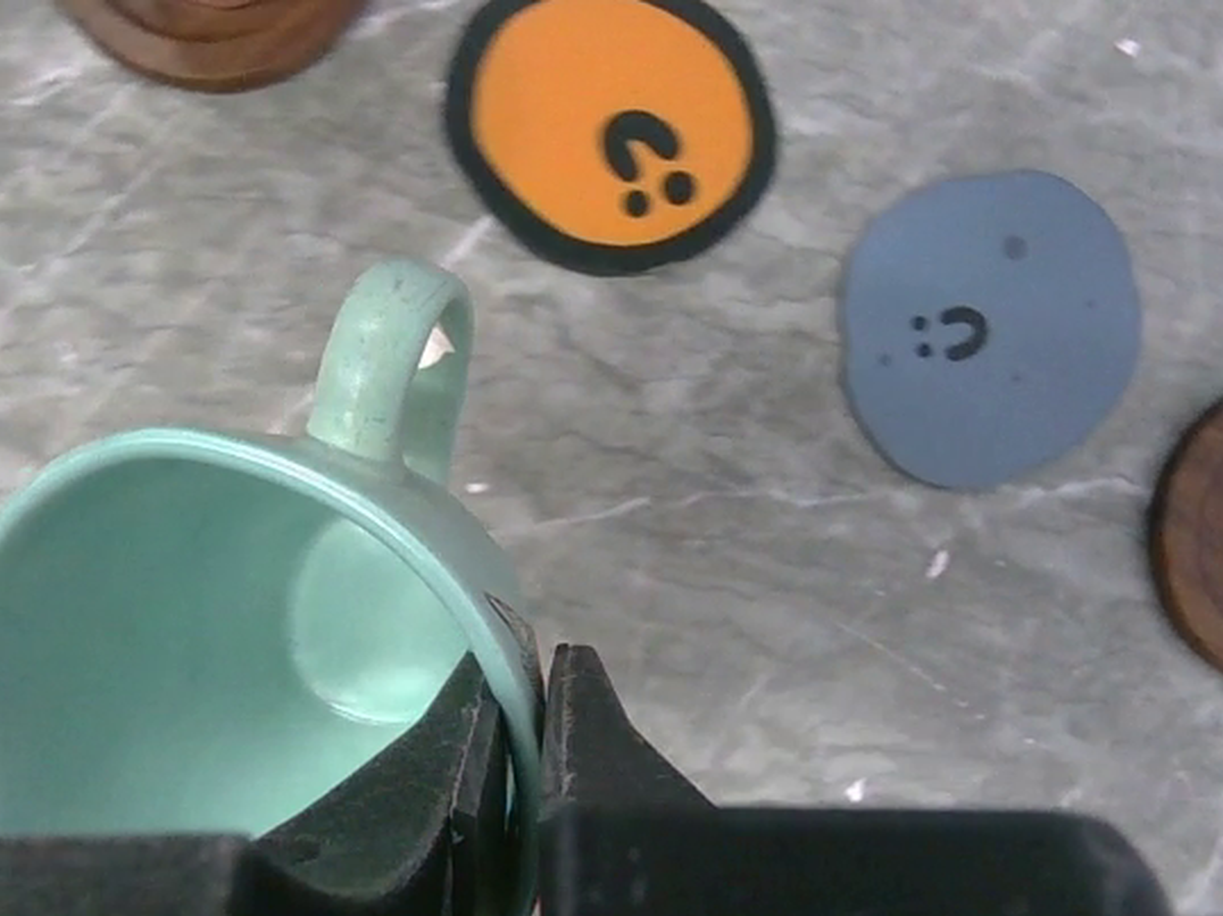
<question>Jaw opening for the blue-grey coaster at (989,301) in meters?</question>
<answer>0.083 meters</answer>
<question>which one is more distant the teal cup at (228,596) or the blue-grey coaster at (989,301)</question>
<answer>The blue-grey coaster</answer>
